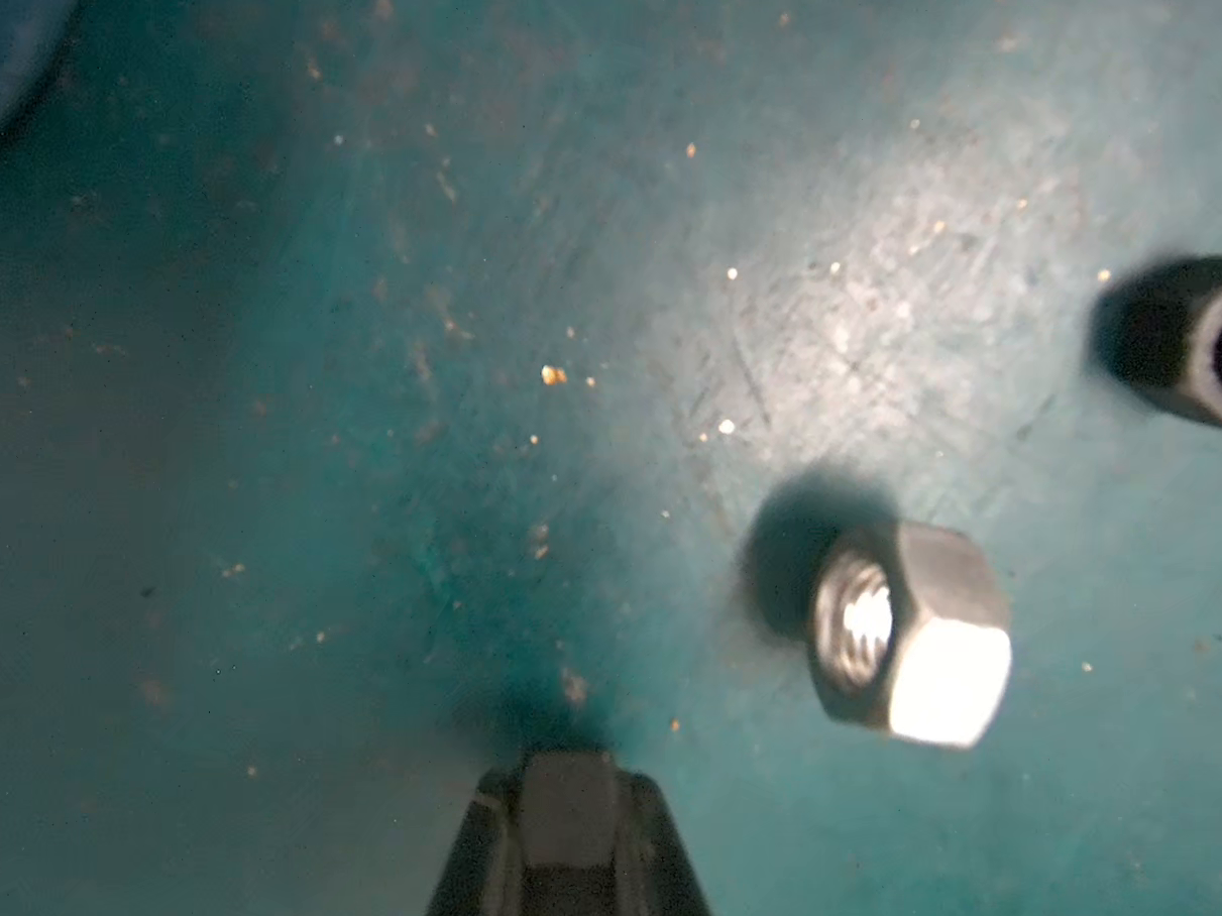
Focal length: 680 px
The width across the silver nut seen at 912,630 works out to 0.024 meters.
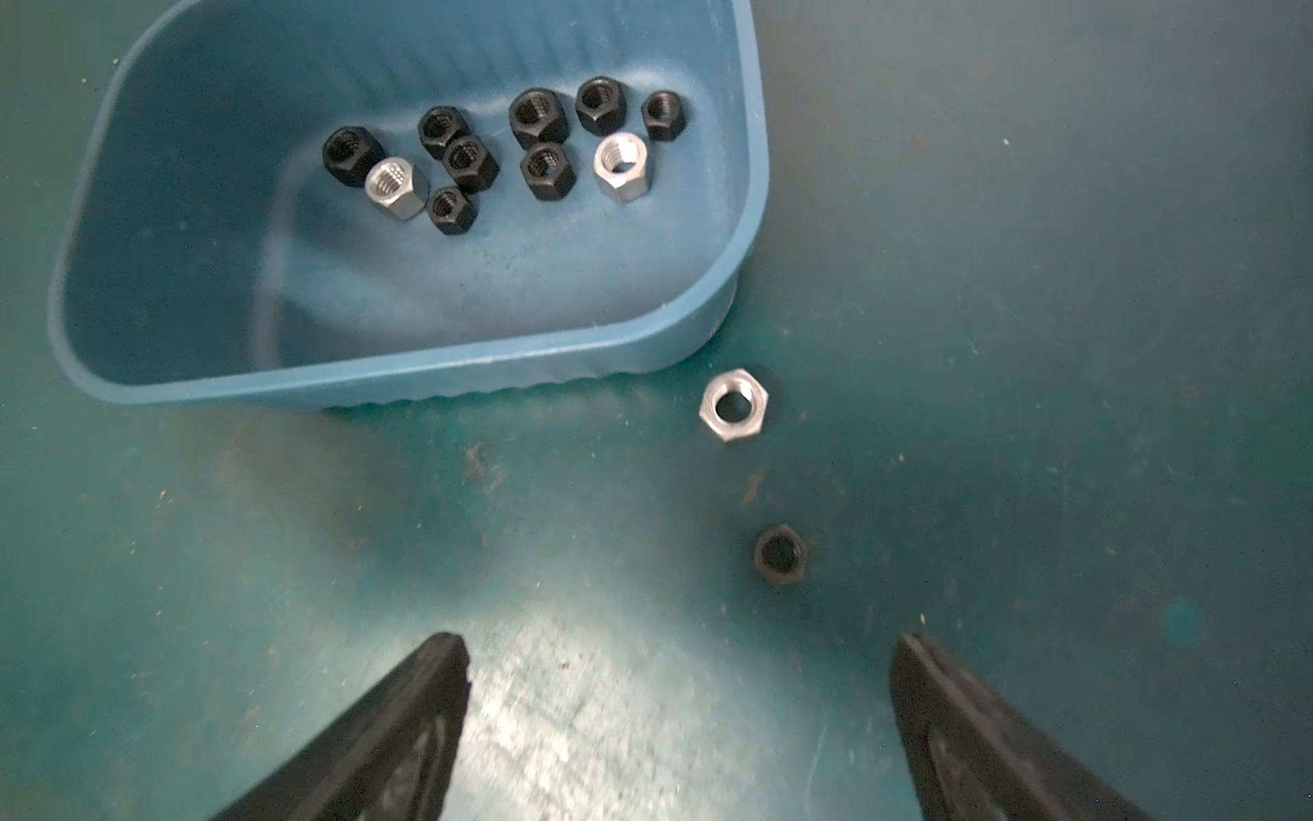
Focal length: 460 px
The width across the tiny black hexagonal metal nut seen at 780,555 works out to 0.019 meters.
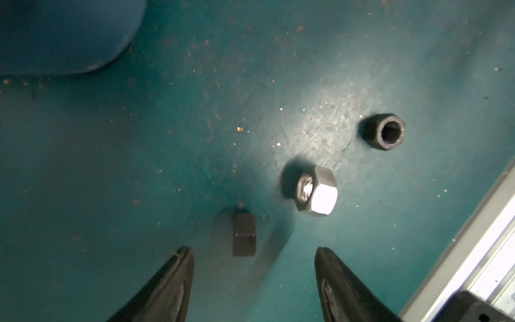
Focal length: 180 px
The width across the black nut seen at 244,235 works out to 0.012 meters.
